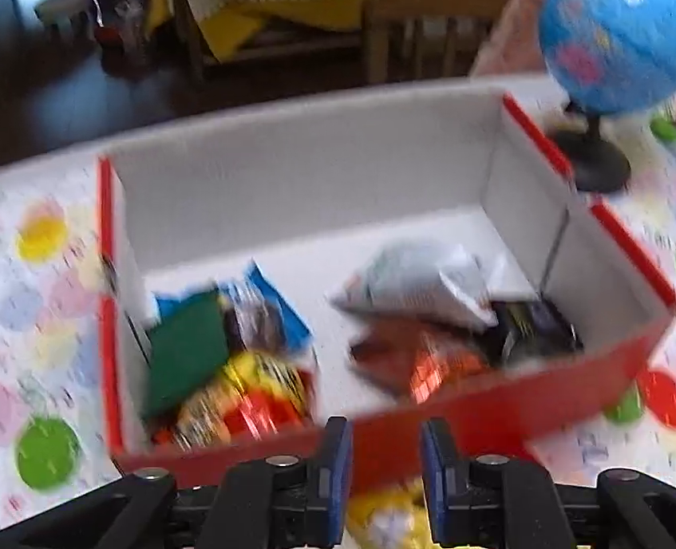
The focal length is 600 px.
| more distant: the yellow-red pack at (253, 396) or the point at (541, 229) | The point at (541, 229) |
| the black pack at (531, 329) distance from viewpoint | 349 millimetres |
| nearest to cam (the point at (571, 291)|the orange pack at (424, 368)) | The orange pack at (424, 368) |
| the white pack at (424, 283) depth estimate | 323 millimetres |
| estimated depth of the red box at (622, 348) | 257 millimetres |
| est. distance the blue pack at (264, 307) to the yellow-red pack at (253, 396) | 65 millimetres |
